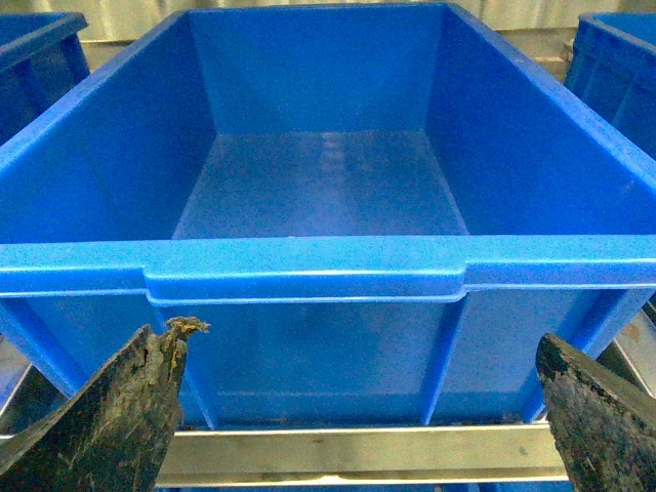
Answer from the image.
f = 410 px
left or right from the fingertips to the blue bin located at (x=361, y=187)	Right.
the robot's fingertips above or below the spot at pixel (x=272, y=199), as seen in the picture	Below.
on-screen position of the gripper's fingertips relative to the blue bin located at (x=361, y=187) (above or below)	Below.
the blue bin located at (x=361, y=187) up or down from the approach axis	Down.
